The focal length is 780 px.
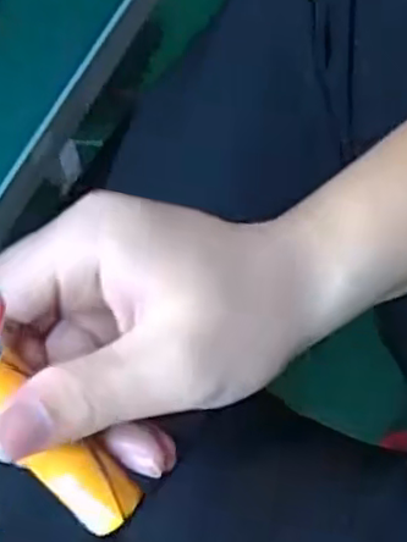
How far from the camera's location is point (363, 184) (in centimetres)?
30.4

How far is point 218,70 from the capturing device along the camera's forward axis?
54.9 cm

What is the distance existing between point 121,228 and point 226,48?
0.31 meters

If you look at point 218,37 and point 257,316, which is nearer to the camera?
point 257,316

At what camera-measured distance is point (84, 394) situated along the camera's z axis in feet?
0.77

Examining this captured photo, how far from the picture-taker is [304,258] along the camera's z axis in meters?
0.28

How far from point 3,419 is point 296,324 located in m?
0.11

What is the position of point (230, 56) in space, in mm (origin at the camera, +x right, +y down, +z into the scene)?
(18, -146, 537)

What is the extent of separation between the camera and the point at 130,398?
241 mm

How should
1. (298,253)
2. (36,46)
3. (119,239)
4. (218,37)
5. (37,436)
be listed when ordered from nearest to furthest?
(37,436)
(119,239)
(298,253)
(36,46)
(218,37)

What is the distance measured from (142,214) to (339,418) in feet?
1.09

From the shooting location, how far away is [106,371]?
23.9cm

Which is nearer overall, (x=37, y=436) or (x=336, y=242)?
(x=37, y=436)

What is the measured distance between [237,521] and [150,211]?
286 mm

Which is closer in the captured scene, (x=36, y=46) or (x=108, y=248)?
(x=108, y=248)

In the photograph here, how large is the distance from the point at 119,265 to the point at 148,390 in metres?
0.04

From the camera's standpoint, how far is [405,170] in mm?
308

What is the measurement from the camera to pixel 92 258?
247 mm

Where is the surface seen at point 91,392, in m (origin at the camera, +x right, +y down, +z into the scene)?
(-0.034, 0.037, 0.236)

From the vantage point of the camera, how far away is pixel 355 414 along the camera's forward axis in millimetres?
550

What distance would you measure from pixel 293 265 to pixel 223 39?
0.30 m

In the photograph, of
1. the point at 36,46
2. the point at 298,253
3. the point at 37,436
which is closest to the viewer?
the point at 37,436

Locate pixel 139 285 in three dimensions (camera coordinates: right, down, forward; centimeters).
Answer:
(-2.0, 0.5, 25.0)
